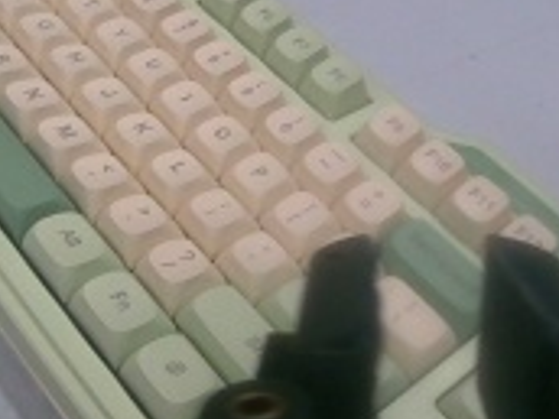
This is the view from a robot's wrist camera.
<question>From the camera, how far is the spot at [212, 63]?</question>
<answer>Around 24 centimeters.</answer>
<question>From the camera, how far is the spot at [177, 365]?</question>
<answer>Around 17 centimeters.</answer>
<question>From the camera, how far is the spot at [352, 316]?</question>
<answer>Around 9 centimeters.</answer>
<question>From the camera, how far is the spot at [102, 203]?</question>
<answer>Around 20 centimeters.</answer>
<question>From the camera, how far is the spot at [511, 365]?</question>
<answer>Around 9 centimeters.</answer>
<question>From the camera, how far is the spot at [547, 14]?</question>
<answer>Around 37 centimeters.</answer>
